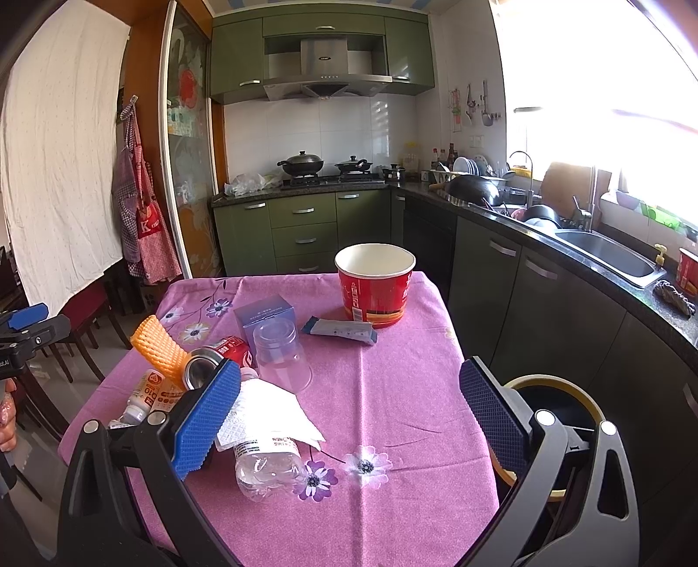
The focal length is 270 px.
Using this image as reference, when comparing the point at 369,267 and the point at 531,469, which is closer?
the point at 531,469

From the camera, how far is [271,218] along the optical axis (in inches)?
70.27

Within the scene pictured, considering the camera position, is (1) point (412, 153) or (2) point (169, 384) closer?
(2) point (169, 384)

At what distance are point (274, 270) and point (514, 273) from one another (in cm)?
161.6

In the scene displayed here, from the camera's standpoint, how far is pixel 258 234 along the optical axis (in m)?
1.82

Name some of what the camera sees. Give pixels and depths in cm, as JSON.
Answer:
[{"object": "crushed plastic bottle", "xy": [268, 464], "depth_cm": 17.7}, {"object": "bin", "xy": [549, 392], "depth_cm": 35.4}, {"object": "tissue", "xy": [271, 412], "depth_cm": 22.6}, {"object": "red paper tub", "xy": [374, 284], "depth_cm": 38.7}]

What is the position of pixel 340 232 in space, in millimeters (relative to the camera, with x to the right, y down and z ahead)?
(-41, -398, 1916)

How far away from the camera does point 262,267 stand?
1925 millimetres

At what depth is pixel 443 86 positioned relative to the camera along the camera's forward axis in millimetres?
1594

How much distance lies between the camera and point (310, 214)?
5.990 feet

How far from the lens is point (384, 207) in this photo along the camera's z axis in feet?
6.18

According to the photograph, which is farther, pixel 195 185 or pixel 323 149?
pixel 323 149

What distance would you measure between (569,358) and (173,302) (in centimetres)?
104.5

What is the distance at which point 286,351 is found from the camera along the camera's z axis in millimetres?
302

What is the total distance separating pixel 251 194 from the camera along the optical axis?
175.7 centimetres

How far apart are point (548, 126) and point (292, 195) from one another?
167.7 centimetres

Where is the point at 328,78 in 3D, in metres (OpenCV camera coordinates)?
(-0.127, -1.483, 1.487)

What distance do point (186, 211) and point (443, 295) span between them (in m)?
1.48
